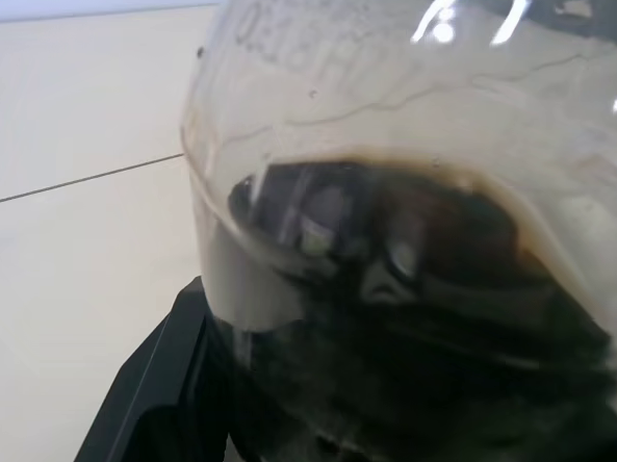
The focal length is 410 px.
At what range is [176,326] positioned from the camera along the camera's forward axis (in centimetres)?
6.9

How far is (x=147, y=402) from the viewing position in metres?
0.058

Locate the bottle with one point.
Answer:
(410,247)

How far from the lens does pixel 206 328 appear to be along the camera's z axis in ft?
0.228

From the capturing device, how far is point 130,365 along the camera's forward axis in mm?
64

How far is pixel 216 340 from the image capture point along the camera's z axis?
2.79 inches

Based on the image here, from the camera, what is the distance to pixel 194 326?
0.068 meters

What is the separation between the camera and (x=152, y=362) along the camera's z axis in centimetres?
6.2
